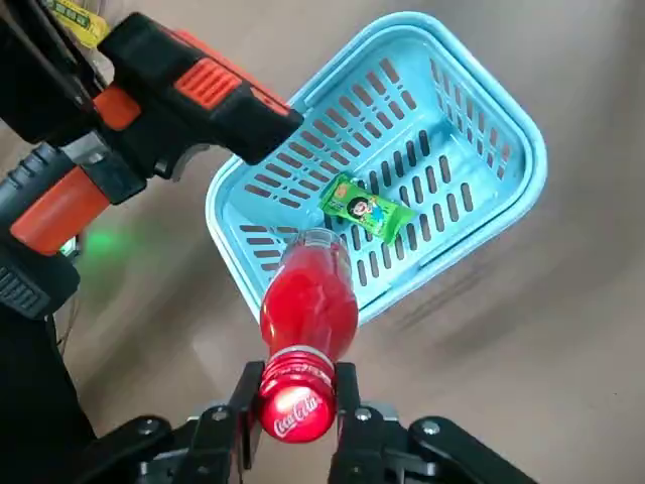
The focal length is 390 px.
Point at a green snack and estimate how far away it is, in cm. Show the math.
Location: (379, 216)
Opposite edges: (327, 189), (401, 228)
Span in pixels = √((401 − 327)² + (228 − 189)²) = 84 px
Physical span ≈ 11.9 cm
Distance = focal length × physical span ÷ span in pixels = 390 × 11.9 ÷ 84 = 55.2 cm
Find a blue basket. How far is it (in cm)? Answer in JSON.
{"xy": [404, 111], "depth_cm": 50.8}
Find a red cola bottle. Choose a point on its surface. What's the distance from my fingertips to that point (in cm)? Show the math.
Where the fingertips would meet: at (302, 380), depth ≈ 15.6 cm
Red cola bottle: at (309, 310), depth ≈ 17.1 cm
Forward = object depth − fingertip depth = 17.1 − 15.6 = 1.5 cm
Right of the fingertips ≈ 0.2 cm
Down from the fingertips ≈ -2.6 cm
Total distance = √(forward² + right² + down²) = √(1.5² + 0.2² + (-2.6)²) = 3.0 cm
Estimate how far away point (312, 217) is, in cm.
59.5
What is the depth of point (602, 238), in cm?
43.9
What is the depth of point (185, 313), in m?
0.702
